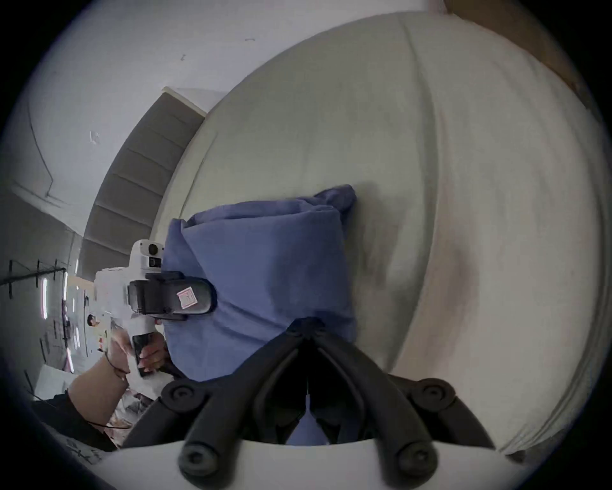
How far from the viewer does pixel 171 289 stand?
0.497 ft

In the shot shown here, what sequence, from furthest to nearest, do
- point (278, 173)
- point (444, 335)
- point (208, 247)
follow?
point (278, 173) → point (208, 247) → point (444, 335)

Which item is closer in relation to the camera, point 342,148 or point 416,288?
point 416,288

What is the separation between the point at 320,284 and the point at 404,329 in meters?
0.06

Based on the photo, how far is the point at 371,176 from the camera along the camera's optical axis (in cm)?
12.9

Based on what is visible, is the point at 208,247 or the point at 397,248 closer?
the point at 397,248

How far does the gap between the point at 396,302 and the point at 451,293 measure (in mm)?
36

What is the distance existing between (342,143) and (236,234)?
5.03 inches

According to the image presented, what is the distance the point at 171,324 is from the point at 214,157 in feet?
1.17

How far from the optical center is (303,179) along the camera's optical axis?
0.551 ft

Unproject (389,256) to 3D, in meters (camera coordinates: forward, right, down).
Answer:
(0.109, 0.054, 0.007)

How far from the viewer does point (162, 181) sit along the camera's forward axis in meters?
0.70

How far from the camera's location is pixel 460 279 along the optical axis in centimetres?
8.1

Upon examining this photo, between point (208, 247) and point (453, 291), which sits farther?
point (208, 247)

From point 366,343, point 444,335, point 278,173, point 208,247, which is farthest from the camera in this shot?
point 278,173

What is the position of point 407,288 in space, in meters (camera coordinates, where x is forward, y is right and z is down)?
(0.098, 0.062, 0.026)

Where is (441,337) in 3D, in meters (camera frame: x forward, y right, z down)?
(0.079, 0.081, 0.055)

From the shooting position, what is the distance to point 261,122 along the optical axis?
0.27 m

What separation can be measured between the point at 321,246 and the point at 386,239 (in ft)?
0.14

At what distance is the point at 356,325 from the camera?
0.11m

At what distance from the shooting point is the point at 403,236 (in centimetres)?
10.7

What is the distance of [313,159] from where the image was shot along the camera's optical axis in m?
0.17

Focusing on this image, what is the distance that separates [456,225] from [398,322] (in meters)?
0.07
